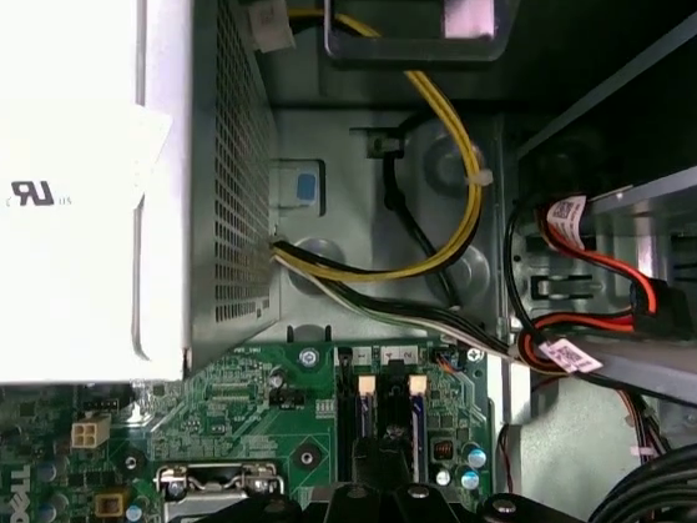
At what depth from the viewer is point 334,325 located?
22.6 centimetres

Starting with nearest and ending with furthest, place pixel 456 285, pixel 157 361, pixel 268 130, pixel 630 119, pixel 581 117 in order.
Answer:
pixel 157 361 → pixel 630 119 → pixel 581 117 → pixel 268 130 → pixel 456 285

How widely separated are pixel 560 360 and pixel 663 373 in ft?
0.123

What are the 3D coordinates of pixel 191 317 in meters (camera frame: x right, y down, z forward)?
(-0.025, 0.009, 0.077)

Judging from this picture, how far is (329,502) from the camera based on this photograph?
101 mm

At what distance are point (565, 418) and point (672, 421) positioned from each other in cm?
6.4

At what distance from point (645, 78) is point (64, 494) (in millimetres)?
262

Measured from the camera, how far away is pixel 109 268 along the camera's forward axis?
2.95 inches

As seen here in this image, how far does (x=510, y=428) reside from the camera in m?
0.231

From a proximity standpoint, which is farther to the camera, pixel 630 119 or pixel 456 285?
pixel 456 285

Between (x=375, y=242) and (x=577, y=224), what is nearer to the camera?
(x=577, y=224)

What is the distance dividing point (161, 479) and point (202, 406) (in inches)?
1.35

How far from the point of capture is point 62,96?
0.249 feet

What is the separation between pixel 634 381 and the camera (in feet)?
0.434

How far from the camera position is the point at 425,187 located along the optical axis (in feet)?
0.767

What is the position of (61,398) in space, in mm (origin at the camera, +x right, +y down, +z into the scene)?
(-123, 59, 209)

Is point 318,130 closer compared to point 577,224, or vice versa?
point 577,224

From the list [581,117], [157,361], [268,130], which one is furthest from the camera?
[268,130]

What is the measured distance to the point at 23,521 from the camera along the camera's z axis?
0.673 feet

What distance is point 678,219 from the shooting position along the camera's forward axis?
0.582 feet

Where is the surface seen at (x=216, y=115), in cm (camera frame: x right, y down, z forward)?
(-2.6, -2.9, 9.8)

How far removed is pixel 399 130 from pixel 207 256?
0.164 m

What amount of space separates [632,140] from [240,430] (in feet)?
0.598
